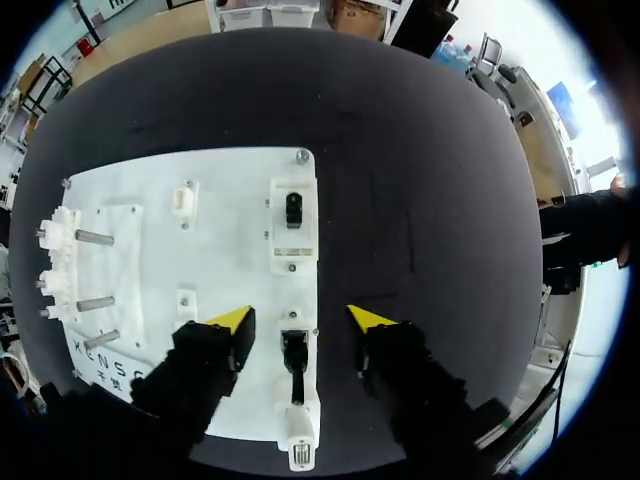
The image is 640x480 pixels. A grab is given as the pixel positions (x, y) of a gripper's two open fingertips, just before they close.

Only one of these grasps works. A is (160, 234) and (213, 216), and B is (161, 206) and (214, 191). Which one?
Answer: B

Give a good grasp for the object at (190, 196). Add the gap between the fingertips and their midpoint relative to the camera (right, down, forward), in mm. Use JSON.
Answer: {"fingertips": [[168, 205], [207, 204]], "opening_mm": 34, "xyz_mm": [-87, -20, 133]}

